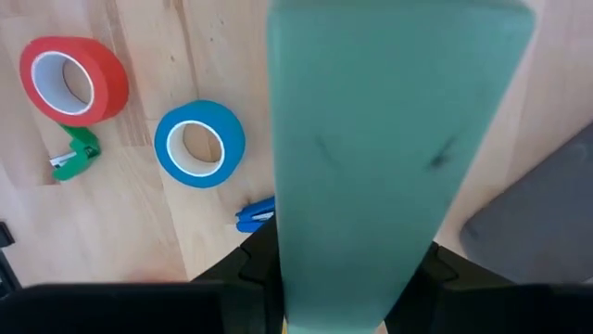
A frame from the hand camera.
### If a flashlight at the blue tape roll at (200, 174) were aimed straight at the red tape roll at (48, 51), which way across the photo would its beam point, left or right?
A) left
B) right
A)

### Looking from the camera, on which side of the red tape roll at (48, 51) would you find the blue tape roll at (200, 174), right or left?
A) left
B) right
B)

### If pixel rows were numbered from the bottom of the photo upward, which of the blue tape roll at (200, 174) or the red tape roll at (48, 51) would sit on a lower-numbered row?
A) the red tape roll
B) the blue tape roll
B)

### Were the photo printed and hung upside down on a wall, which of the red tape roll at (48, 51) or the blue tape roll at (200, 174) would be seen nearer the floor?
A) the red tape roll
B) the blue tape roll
A)

